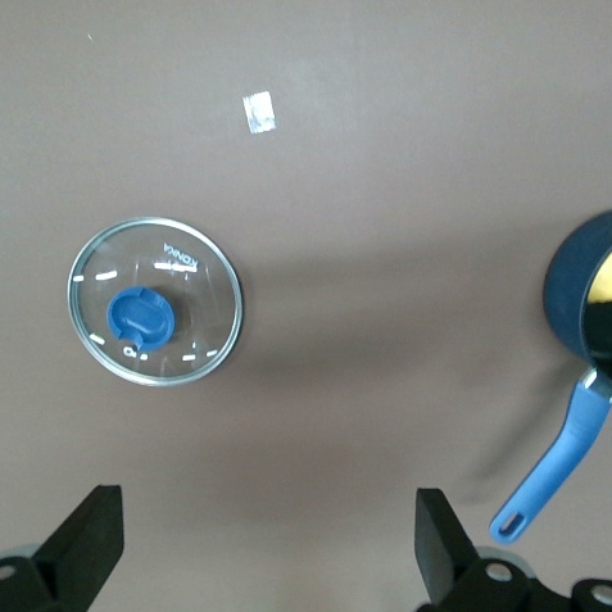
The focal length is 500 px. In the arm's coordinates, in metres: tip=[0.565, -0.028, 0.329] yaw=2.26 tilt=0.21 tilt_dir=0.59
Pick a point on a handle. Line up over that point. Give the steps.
Handle: at (594, 394)
Where the gripper would land: (298, 270)
Offset right in the image ~ 0.262 m
Offset up in the image ~ -0.099 m
Image right, in the arm's axes = (cos(yaw), sin(yaw)) = (cos(2.26), sin(2.26)) = (-0.636, 0.772)
Image up, in the arm's axes = (-sin(yaw), cos(yaw)) = (-0.772, -0.636)
Move = offset right * image right + offset up * image up = 0.262 * (-0.636, 0.772) + (-0.099) * (-0.772, -0.636) = (-0.090, 0.265) m
New position = tip + move = (0.565, -0.028) + (-0.090, 0.265) = (0.475, 0.237) m
Distance to move = sqrt((-0.090)**2 + 0.265**2) = 0.280 m
Already lined up (within 0.02 m)? 0.280 >= 0.02, so no
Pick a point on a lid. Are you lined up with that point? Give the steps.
Lid: at (154, 291)
Where the gripper would land: (298, 270)
Offset right in the image ~ -0.127 m
Offset up in the image ~ -0.005 m
Image right, in the arm's axes = (cos(yaw), sin(yaw)) = (cos(2.26), sin(2.26)) = (-0.636, 0.772)
Image up, in the arm's axes = (-sin(yaw), cos(yaw)) = (-0.772, -0.636)
Move = offset right * image right + offset up * image up = -0.127 * (-0.636, 0.772) + (-0.005) * (-0.772, -0.636) = (0.085, -0.095) m
New position = tip + move = (0.565, -0.028) + (0.085, -0.095) = (0.650, -0.123) m
Distance to move = sqrt(0.085**2 + (-0.095)**2) = 0.127 m
Lined up (within 0.02 m)? 0.127 >= 0.02, so no
